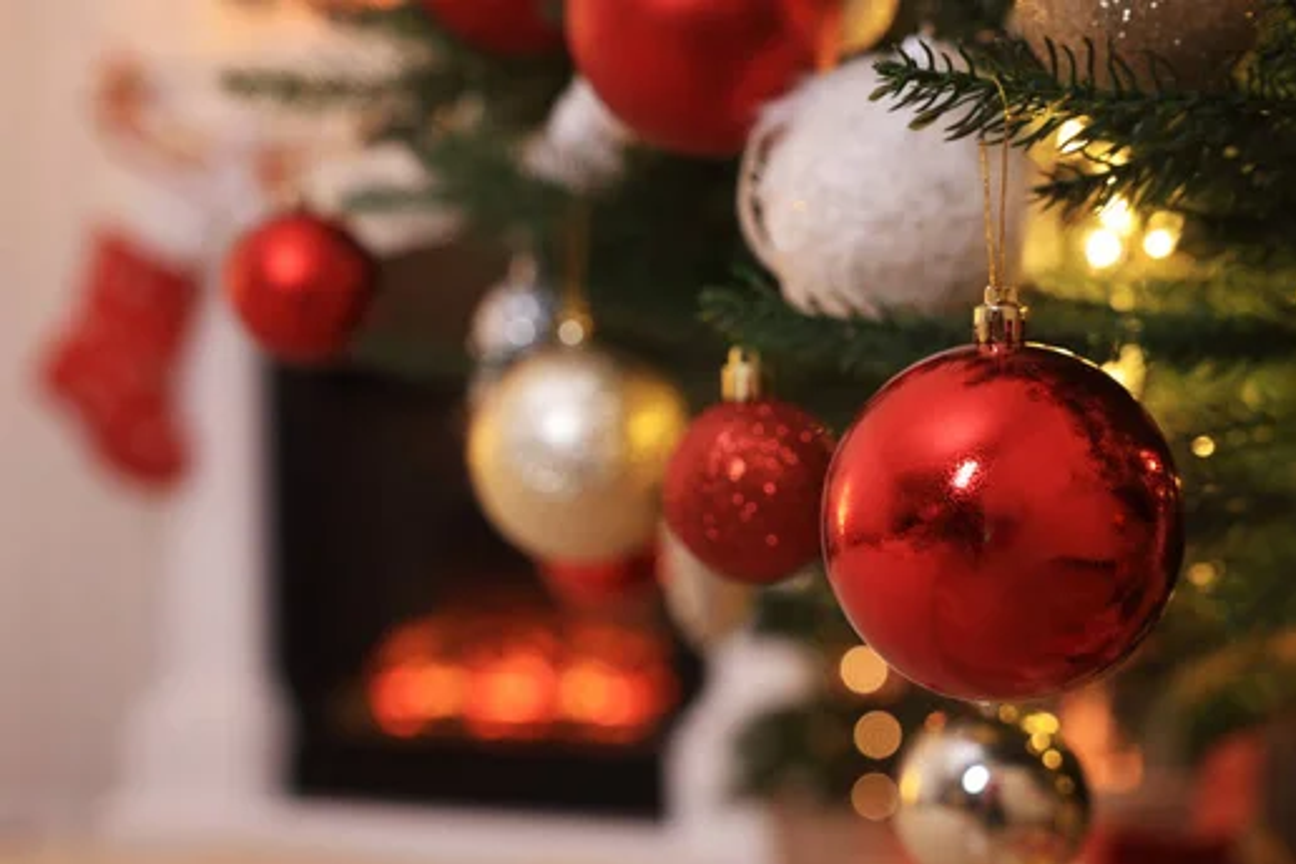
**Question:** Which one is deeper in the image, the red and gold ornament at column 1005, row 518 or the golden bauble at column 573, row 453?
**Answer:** The golden bauble.

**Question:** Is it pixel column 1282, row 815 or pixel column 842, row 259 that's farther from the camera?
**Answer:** Pixel column 1282, row 815.

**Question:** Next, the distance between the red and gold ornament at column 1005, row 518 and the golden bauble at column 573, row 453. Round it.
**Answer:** 29 cm.

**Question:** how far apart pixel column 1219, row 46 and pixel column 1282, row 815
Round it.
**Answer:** 65 cm.

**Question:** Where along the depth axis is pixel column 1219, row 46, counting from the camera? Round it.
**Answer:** 67 cm.

